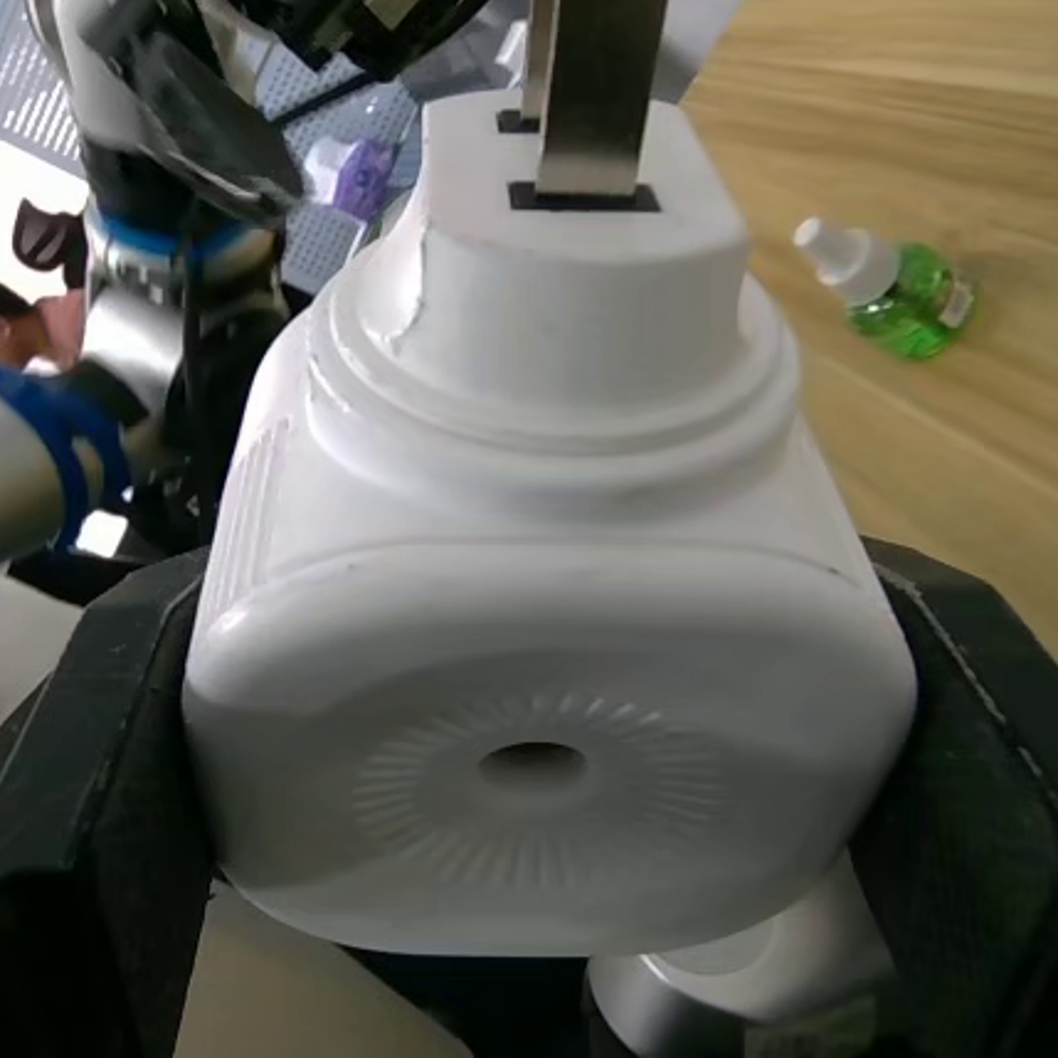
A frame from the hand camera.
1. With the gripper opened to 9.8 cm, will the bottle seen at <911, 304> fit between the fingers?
yes
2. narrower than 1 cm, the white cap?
no
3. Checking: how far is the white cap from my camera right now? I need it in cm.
roughly 41.4 cm
